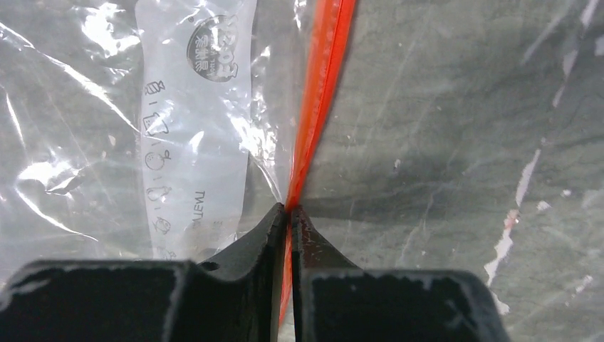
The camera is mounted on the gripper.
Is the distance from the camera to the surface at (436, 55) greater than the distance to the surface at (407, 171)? no
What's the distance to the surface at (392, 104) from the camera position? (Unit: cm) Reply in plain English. Close to 11.6 cm.
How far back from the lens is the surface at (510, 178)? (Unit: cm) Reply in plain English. Roughly 11.8 cm from the viewpoint.
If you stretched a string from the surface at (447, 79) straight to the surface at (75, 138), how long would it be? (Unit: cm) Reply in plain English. I'd say 18.4 cm.
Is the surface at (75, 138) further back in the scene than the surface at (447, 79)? yes
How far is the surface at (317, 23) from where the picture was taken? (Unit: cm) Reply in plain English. Roughly 10.8 cm from the viewpoint.
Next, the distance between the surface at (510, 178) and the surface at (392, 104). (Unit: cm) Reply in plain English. That's roughly 5.5 cm.
